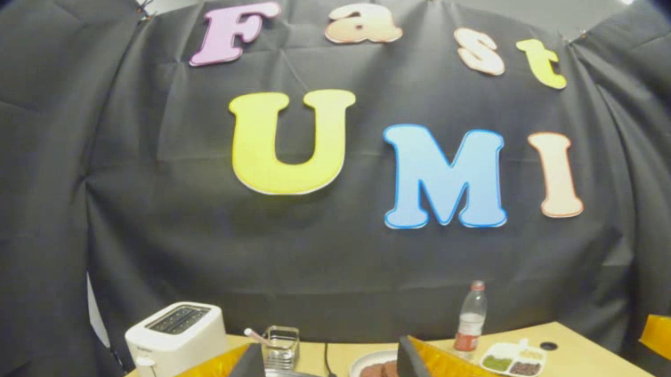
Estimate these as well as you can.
does the camera sit more than 80 cm from the white toaster at (175, 340)
Answer: nope
Could you check if the spot at (105, 125) is closer to the camera than 200 cm?
Answer: yep
How far off is the spot at (249, 128) from the white toaster at (175, 340)?
Answer: I get 63.9 cm.
State how much farther from the camera the spot at (209, 137) is than the spot at (297, 365).
Answer: 21.2 cm, approximately.
How far is the spot at (425, 235) from me, looking through this camera?
Answer: 76.0 cm from the camera.
What's the z-distance of the spot at (301, 82) from the camera?
Answer: Around 81.8 cm.
From the viewpoint of this shot, is the spot at (249, 128) under 30 cm away?
Answer: nope
Estimate depth: the spot at (434, 171).
Answer: Roughly 78.4 cm.
